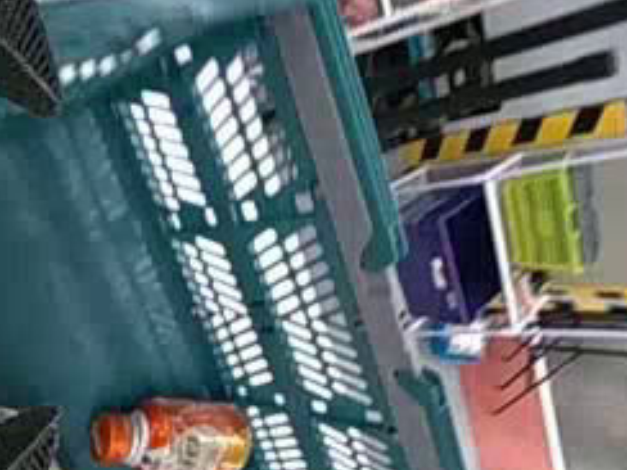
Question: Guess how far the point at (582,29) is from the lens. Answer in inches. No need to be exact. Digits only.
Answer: 44

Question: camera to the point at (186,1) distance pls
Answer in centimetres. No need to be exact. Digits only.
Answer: 23

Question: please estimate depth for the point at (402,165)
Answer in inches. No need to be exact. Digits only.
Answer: 93

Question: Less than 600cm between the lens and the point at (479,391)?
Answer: Yes.

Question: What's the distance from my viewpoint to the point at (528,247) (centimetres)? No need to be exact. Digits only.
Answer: 183

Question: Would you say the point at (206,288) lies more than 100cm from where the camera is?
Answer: No.

